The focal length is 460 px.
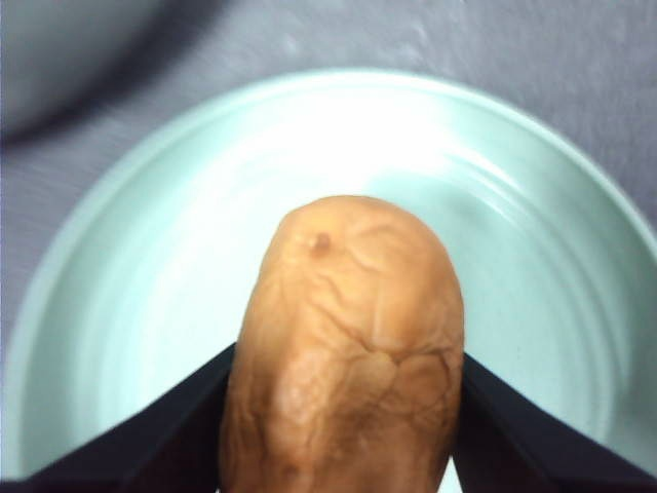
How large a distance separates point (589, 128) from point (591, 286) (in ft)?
0.199

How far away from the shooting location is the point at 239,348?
0.309 feet

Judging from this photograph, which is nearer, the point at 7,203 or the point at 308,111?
the point at 308,111

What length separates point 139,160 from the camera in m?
0.156

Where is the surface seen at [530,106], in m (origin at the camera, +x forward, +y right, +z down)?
(0.176, 0.073, -0.053)

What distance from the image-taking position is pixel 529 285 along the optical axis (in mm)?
156

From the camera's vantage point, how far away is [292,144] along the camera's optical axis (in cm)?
16.8

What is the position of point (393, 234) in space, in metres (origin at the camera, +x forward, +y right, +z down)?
(0.100, 0.012, -0.002)

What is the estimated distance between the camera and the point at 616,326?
14.8 centimetres

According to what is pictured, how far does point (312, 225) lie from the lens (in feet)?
0.331

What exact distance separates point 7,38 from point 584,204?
182mm

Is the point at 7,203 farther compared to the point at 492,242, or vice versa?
the point at 7,203

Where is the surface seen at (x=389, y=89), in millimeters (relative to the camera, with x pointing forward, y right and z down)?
(156, 17, -52)

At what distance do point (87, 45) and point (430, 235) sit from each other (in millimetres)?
133

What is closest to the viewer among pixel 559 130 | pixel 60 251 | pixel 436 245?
pixel 436 245

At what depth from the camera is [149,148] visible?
0.512ft

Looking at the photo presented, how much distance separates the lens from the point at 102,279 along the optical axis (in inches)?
6.23

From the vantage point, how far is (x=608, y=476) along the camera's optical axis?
6.5 centimetres

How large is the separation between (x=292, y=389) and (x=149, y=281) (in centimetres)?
10.2

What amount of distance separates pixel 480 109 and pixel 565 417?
10.2 cm

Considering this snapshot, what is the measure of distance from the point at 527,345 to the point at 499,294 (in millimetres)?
18

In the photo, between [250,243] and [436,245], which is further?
[250,243]

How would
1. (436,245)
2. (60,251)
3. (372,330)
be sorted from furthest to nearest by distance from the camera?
(60,251)
(436,245)
(372,330)
